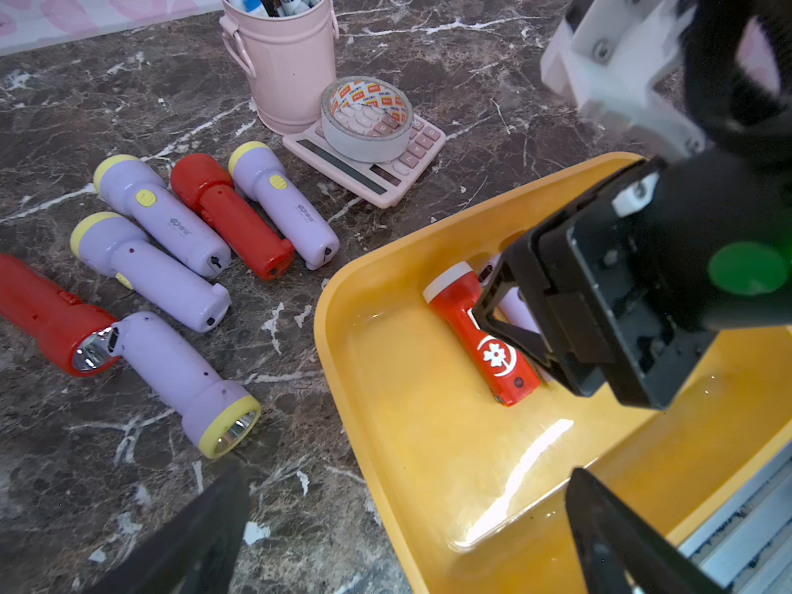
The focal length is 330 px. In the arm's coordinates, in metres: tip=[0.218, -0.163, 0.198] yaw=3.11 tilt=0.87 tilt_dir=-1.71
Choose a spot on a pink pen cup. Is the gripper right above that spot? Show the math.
Pink pen cup: pixel (282, 50)
Where the gripper would land: (379, 457)
Error right in the picture ≈ -0.093 m
Error up in the picture ≈ 0.299 m
Picture right, in the arm's axes = (cos(yaw), sin(yaw)) = (cos(3.11), sin(3.11)) = (-1.000, 0.032)
Picture up, in the arm's axes = (-sin(yaw), cos(yaw)) = (-0.032, -1.000)
Move = error right × picture right + error up × picture up = -0.093 × (-1.000, 0.032) + 0.299 × (-0.032, -1.000) = (0.083, -0.302) m
Goal = tip + move = (0.218, -0.163) + (0.083, -0.302) = (0.301, -0.465) m
Length of the move = √(0.083² + (-0.302)²) = 0.313 m
Lined up (within 0.02 m)? 0.313 ≥ 0.02, so no
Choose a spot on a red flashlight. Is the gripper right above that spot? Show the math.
Red flashlight: pixel (203, 184)
Where the gripper would land: (379, 457)
Error right in the picture ≈ -0.160 m
Error up in the picture ≈ 0.207 m
Picture right, in the arm's axes = (cos(yaw), sin(yaw)) = (cos(3.11), sin(3.11)) = (-1.000, 0.032)
Picture up, in the arm's axes = (-sin(yaw), cos(yaw)) = (-0.032, -1.000)
Move = error right × picture right + error up × picture up = -0.160 × (-1.000, 0.032) + 0.207 × (-0.032, -1.000) = (0.153, -0.212) m
Goal = tip + move = (0.218, -0.163) + (0.153, -0.212) = (0.371, -0.375) m
Length of the move = √(0.153² + (-0.212)²) = 0.261 m
Lined up (within 0.02 m)? 0.261 ≥ 0.02, so no
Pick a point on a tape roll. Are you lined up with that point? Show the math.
Tape roll: pixel (362, 102)
Where the gripper would land: (379, 457)
Error right in the picture ≈ -0.028 m
Error up in the picture ≈ 0.333 m
Picture right, in the arm's axes = (cos(yaw), sin(yaw)) = (cos(3.11), sin(3.11)) = (-1.000, 0.032)
Picture up, in the arm's axes = (-sin(yaw), cos(yaw)) = (-0.032, -1.000)
Move = error right × picture right + error up × picture up = -0.028 × (-1.000, 0.032) + 0.333 × (-0.032, -1.000) = (0.017, -0.334) m
Goal = tip + move = (0.218, -0.163) + (0.017, -0.334) = (0.235, -0.497) m
Length of the move = √(0.017² + (-0.334)²) = 0.334 m
Lined up (within 0.02 m)? 0.334 ≥ 0.02, so no
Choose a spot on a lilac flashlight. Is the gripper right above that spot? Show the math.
Lilac flashlight: pixel (111, 246)
Where the gripper would land: (379, 457)
Error right in the picture ≈ -0.217 m
Error up in the picture ≈ 0.146 m
Picture right, in the arm's axes = (cos(yaw), sin(yaw)) = (cos(3.11), sin(3.11)) = (-1.000, 0.032)
Picture up, in the arm's axes = (-sin(yaw), cos(yaw)) = (-0.032, -1.000)
Move = error right × picture right + error up × picture up = -0.217 × (-1.000, 0.032) + 0.146 × (-0.032, -1.000) = (0.212, -0.153) m
Goal = tip + move = (0.218, -0.163) + (0.212, -0.153) = (0.430, -0.316) m
Length of the move = √(0.212² + (-0.153)²) = 0.261 m
Lined up (within 0.02 m)? 0.261 ≥ 0.02, so no
